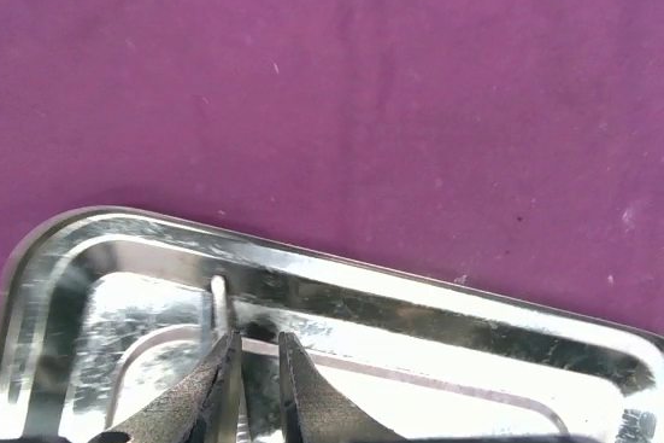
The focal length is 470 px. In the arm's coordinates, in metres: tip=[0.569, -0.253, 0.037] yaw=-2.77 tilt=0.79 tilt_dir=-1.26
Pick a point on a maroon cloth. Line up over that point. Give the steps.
Maroon cloth: pixel (446, 124)
Going straight down, the gripper lands at: (260, 332)
Gap right in the picture ≈ 0.063 m
Gap up in the picture ≈ 0.071 m
Picture right, in the arm's axes = (cos(yaw), sin(yaw)) = (cos(-2.77), sin(-2.77)) = (-0.932, -0.363)
Picture up, in the arm's axes = (-sin(yaw), cos(yaw)) = (0.363, -0.932)
Move = gap right × picture right + gap up × picture up = 0.063 × (-0.932, -0.363) + 0.071 × (0.363, -0.932) = (-0.033, -0.089) m
New position = tip + move = (0.569, -0.253) + (-0.033, -0.089) = (0.536, -0.342) m
Distance to move = √((-0.033)² + (-0.089)²) = 0.095 m
Already lined up (within 0.02 m)? 0.095 ≥ 0.02, so no
